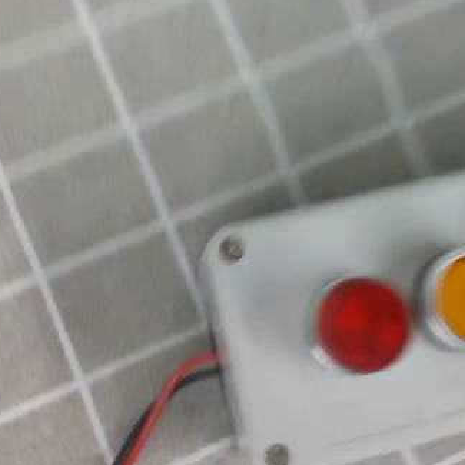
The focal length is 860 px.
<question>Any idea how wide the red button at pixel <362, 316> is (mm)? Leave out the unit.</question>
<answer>24</answer>
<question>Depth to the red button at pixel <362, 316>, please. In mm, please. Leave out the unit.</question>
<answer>225</answer>
